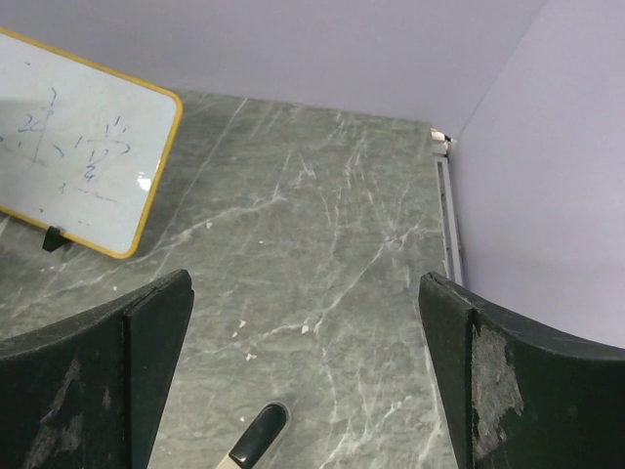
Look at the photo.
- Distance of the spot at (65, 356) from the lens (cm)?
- 7.3 cm
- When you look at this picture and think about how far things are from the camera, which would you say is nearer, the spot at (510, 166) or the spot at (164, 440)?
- the spot at (164, 440)
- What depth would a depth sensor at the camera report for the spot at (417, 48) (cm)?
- 55.8 cm
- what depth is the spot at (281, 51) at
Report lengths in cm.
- 58.0 cm
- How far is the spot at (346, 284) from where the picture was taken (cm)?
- 51.7 cm
